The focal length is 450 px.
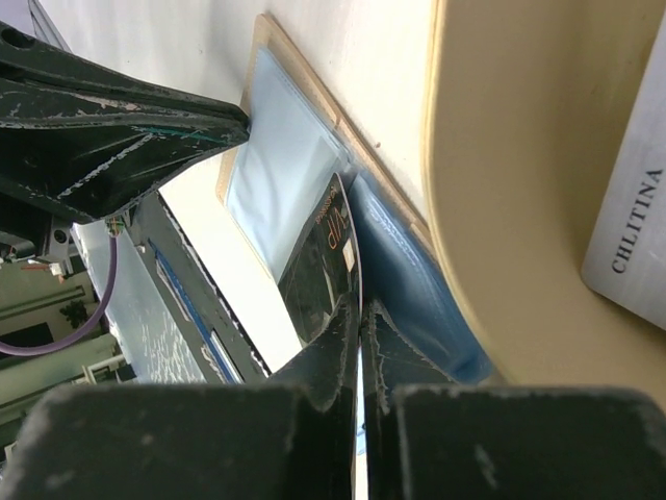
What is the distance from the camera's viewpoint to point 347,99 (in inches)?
5.66

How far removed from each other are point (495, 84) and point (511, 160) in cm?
1.3

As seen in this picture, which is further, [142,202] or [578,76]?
[142,202]

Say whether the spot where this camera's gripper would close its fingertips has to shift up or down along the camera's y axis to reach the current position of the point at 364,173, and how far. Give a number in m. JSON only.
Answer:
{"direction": "up", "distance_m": 0.041}

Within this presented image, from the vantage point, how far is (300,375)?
82 mm

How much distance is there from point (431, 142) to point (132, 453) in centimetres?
5.1

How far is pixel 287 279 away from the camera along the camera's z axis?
0.202 meters

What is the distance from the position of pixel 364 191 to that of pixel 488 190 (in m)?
0.074

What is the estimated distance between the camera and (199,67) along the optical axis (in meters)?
0.231

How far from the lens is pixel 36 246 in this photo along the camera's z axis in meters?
0.194

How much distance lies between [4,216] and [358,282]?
146 mm

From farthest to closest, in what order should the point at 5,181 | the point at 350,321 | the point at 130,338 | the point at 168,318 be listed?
the point at 130,338, the point at 168,318, the point at 5,181, the point at 350,321

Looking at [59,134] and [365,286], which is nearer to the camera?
[365,286]

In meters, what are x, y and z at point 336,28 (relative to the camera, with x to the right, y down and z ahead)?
(0.001, -0.068, 0.138)

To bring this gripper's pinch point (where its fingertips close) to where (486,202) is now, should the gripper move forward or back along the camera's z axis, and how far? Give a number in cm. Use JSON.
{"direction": "back", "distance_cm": 8.0}

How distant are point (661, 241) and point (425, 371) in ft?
0.144

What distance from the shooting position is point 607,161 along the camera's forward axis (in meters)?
0.076

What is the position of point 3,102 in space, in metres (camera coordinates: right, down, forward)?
(-0.106, -0.047, 0.152)

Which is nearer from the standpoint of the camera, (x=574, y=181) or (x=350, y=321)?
(x=574, y=181)

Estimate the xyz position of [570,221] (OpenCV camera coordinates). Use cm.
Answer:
(4.2, -0.5, 7.7)

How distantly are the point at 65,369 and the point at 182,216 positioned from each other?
517.4cm

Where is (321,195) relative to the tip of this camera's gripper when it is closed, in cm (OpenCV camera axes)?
(-1.4, -3.7, 1.4)

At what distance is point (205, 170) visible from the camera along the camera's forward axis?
0.263 meters

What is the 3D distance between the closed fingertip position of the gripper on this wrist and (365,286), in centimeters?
0.5

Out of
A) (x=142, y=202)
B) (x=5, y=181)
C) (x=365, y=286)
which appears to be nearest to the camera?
(x=365, y=286)

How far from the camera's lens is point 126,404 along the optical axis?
3.4 cm

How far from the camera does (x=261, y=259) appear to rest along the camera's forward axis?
22.9cm
